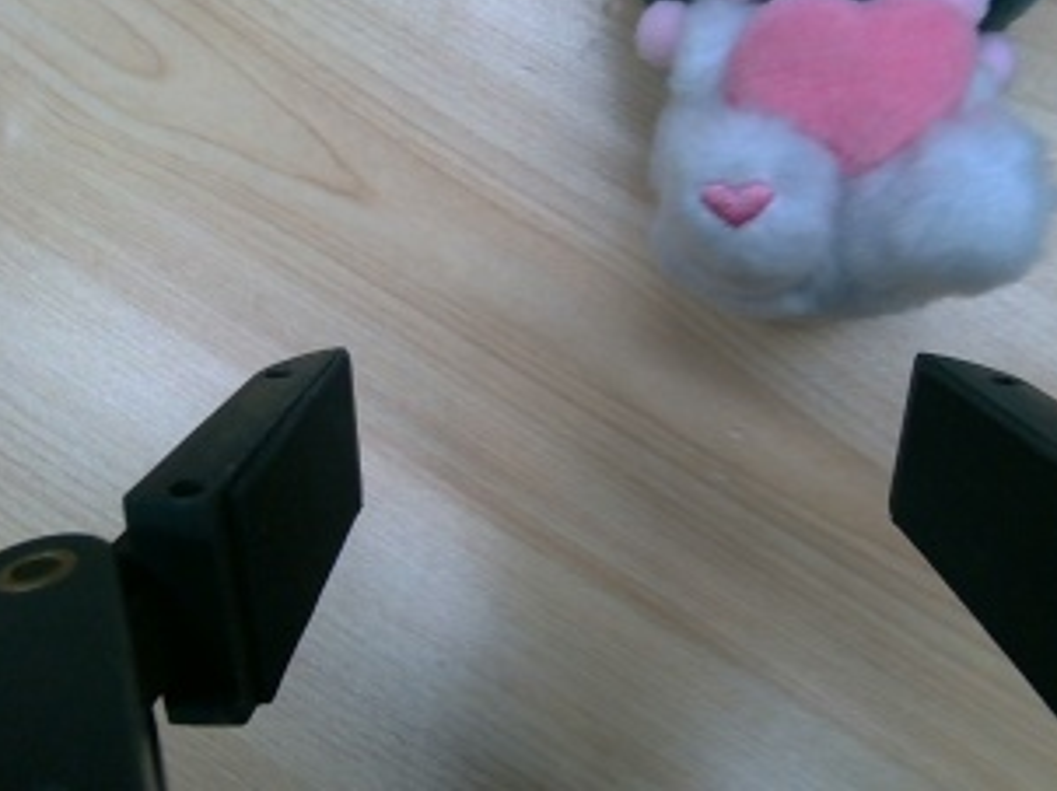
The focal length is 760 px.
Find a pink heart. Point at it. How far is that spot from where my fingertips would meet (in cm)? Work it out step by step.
Where the fingertips would meet: pixel (622, 415), depth ≈ 11.2 cm
Pink heart: pixel (845, 145), depth ≈ 9.7 cm
Ahead = object depth - fingertip depth = 9.7 - 11.2 = -1.5 cm
Right of the fingertips ≈ 2.7 cm
Down from the fingertips ≈ -3.5 cm
Total distance = √(ahead² + right² + down²) = √((-1.5)² + 2.7² + (-3.5)²) = 4.7 cm
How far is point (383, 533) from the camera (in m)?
0.147
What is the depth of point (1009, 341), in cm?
14.4
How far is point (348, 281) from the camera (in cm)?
14.9
